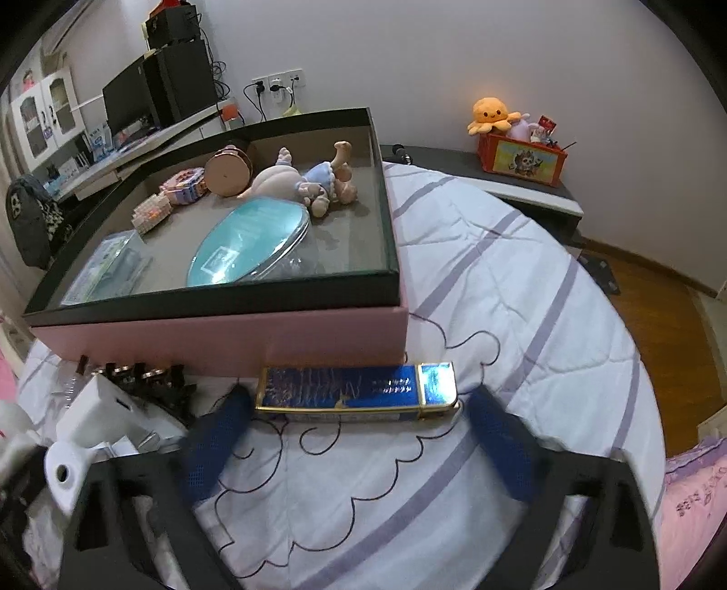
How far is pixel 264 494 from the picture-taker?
9.0cm

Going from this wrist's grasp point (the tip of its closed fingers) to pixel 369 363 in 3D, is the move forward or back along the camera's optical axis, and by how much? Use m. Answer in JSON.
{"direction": "back", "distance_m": 0.021}

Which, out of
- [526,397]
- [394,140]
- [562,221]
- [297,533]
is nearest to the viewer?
[297,533]

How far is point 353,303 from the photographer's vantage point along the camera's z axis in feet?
0.269

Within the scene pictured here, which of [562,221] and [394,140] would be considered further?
[394,140]

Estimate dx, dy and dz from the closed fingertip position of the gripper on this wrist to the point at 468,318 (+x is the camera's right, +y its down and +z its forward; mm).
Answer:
(53, -33, 2)

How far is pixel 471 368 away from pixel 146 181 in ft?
1.254

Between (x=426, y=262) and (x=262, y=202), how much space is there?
98mm

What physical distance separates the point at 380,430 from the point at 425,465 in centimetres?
2.3

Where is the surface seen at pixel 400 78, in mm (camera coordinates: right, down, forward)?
(169, -921, 812)

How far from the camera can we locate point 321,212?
18.3cm

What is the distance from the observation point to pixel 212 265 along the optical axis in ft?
0.384

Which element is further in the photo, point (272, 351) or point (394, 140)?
point (394, 140)

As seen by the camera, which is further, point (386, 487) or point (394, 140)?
point (394, 140)

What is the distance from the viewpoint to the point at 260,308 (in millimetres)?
83

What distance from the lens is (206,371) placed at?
0.118m

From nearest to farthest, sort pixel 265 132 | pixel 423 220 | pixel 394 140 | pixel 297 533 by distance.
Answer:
pixel 297 533, pixel 423 220, pixel 265 132, pixel 394 140

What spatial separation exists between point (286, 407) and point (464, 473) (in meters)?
0.074

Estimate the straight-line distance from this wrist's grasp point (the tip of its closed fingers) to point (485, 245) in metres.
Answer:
0.116

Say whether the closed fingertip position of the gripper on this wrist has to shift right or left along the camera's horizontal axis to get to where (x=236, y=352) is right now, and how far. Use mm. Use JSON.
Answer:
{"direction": "left", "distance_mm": 49}

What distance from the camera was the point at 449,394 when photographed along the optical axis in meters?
0.100

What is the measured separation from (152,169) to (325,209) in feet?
0.826

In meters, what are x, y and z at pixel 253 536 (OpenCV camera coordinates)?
(-0.041, 0.089, 0.078)

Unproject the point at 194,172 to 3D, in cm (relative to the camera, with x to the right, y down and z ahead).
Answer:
(-17.5, -14.9, 23.6)

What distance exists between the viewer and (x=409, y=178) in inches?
8.69

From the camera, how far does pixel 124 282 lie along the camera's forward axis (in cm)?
15.8

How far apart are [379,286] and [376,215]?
0.401 feet
